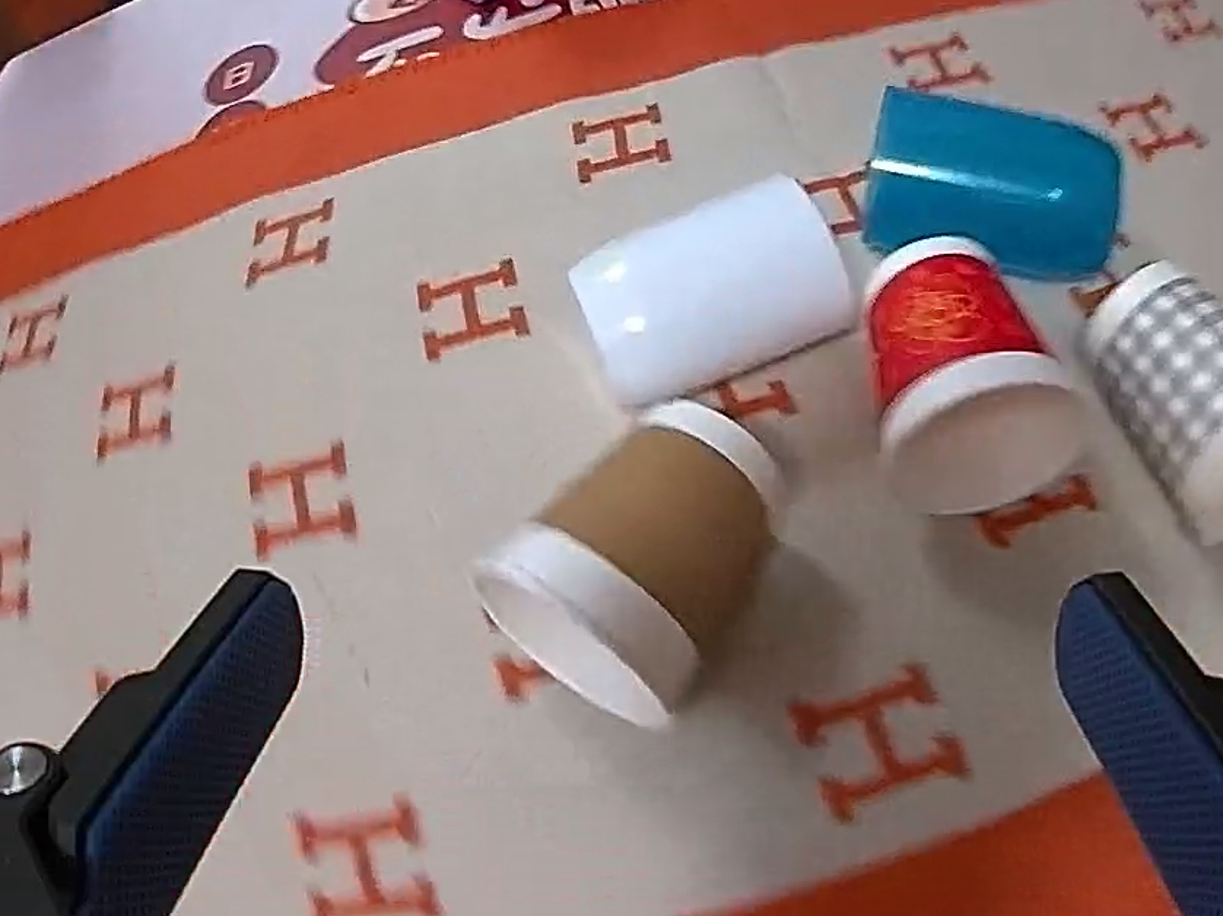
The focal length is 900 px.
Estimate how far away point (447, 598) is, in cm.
30.3
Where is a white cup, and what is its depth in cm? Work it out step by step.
Position in the image: (733, 282)
Edge pixels: (594, 339), (834, 243)
Span in pixels = sqrt((834 - 594)**2 + (339 - 243)**2) = 258 px
Physical span ~ 9.0 cm
Depth = focal length * physical span / span in pixels = 900 * 9.0 / 258 = 31.4 cm
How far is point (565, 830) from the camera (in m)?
0.251
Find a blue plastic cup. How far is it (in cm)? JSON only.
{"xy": [1025, 184], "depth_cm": 32.4}
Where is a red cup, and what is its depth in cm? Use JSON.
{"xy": [984, 414], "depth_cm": 26.9}
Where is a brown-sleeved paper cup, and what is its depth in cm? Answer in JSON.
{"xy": [644, 559], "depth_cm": 24.1}
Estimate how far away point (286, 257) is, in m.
0.416
